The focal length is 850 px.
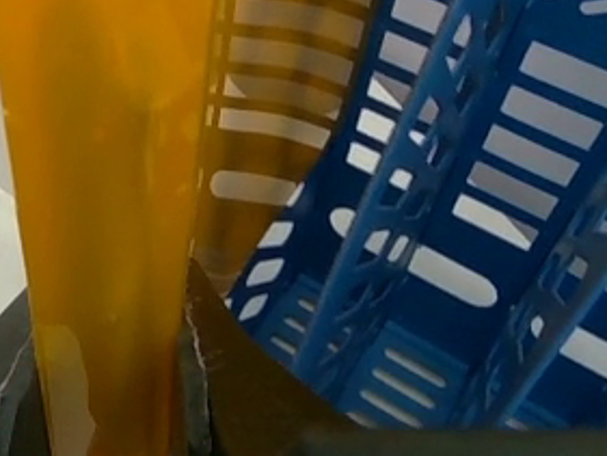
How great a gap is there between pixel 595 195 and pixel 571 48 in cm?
5.6

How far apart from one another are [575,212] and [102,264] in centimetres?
28.3

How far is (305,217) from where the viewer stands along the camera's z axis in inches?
15.89

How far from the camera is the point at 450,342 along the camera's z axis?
0.432m

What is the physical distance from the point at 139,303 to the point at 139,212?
0.62 inches

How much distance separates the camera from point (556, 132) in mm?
327

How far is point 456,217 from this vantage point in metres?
0.377

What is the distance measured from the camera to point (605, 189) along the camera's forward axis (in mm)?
314

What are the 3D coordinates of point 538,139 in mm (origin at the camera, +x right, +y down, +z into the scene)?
(86, -34, 332)

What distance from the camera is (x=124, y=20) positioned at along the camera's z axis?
0.071 metres

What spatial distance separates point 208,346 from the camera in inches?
3.98

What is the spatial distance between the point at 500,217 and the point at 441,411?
11.0cm

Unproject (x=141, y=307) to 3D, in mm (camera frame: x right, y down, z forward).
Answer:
(-20, 10, 101)

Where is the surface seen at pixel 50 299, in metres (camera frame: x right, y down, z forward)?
(-0.027, 0.008, 0.090)

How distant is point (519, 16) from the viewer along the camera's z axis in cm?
29.6

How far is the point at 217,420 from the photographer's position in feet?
0.263
